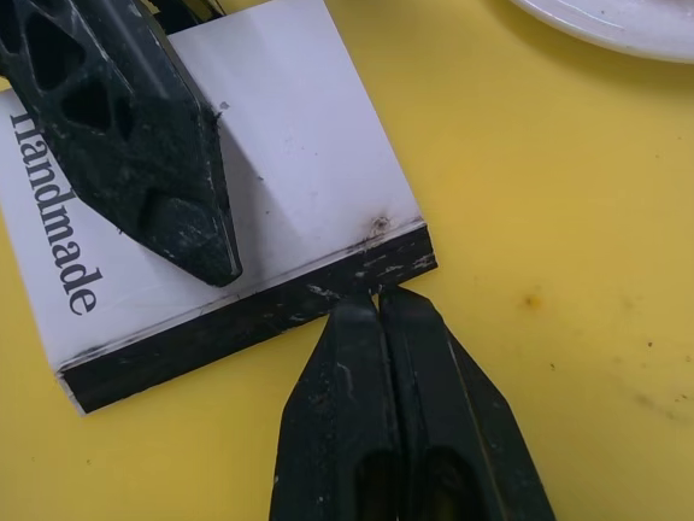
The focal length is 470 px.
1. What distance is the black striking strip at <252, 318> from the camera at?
10 cm
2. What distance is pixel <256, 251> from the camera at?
10 cm
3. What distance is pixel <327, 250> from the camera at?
10 cm
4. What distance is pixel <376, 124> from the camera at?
11 cm
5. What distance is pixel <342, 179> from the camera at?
10 cm
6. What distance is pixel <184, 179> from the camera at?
8 cm
